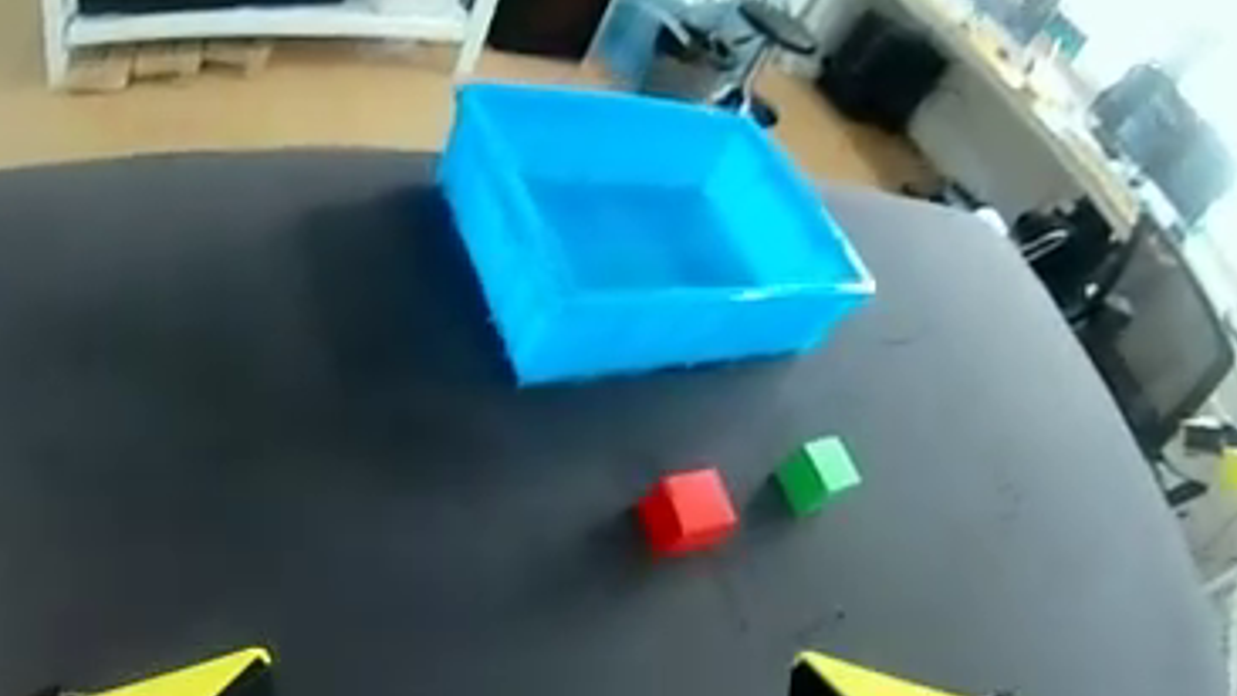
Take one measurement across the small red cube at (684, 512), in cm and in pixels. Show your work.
Real size ≈ 4.3 cm
Endpoints: (643, 526), (729, 497)
Size in pixels = √((729 − 643)² + (526 − 497)²) = 91 px
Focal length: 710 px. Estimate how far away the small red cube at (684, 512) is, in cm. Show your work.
Distance from the camera = focal length × real size / size in pixels = 710 × 4.3 / 91 = 33.5 cm
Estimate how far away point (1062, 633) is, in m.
0.393
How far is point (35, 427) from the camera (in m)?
0.252
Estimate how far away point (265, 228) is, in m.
0.361
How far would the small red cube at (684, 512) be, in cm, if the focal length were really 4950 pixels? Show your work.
Distance from the camera = focal length × real size / size in pixels = 4950 × 4.3 / 91 = 233.9 cm
